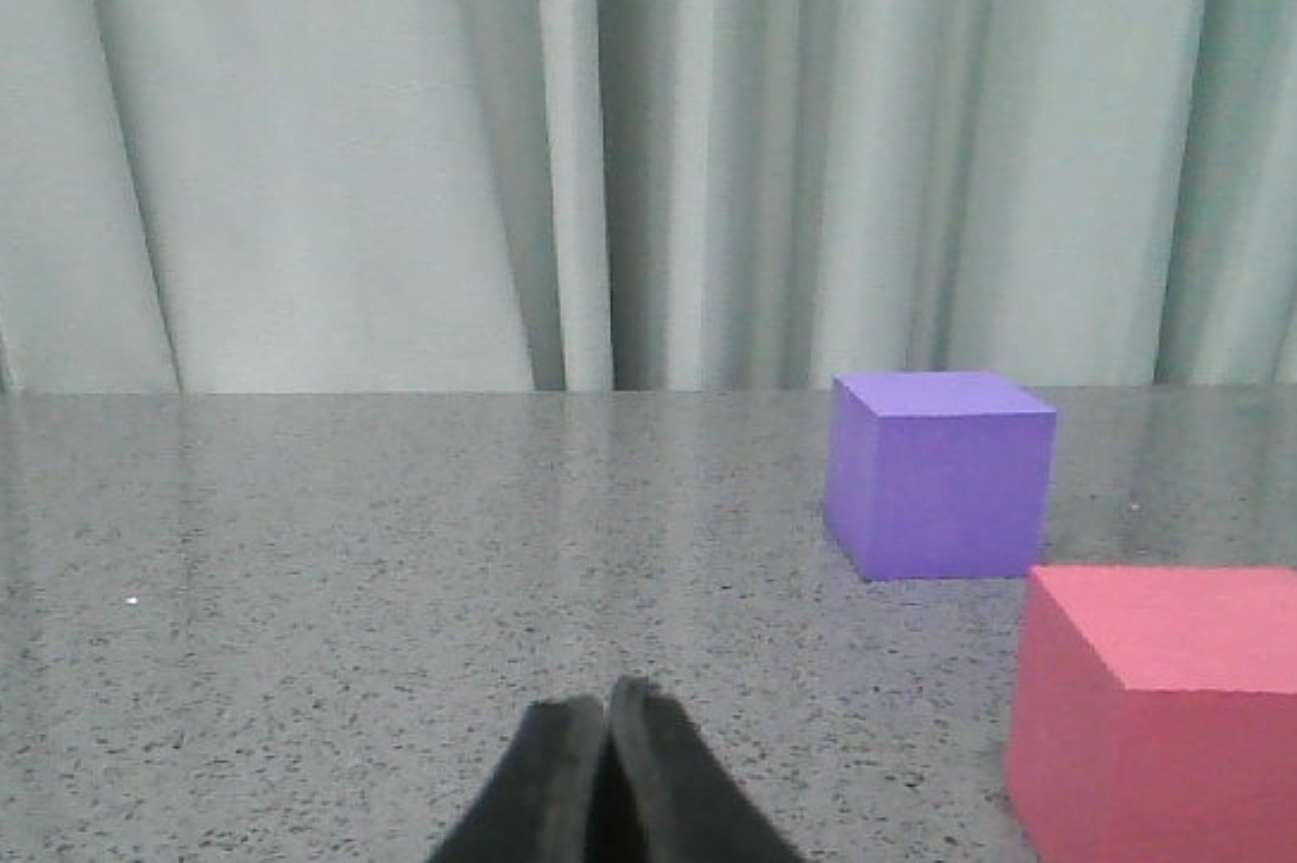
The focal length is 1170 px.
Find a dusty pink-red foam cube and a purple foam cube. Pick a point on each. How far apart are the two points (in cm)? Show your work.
Dusty pink-red foam cube: at (1195, 749), depth ≈ 21.9 cm
Purple foam cube: at (938, 470), depth ≈ 39.4 cm
Gap in the image plane ≈ 5.7 cm
Depth gap = 39.4 - 21.9 = 17.5 cm
Distance = sqrt(gap in the image plane^2 + depth gap^2) = sqrt(5.7^2 + 17.5^2) = 18.4 cm
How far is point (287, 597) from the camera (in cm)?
39.6
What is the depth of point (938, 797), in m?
0.285
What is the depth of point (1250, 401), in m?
0.624
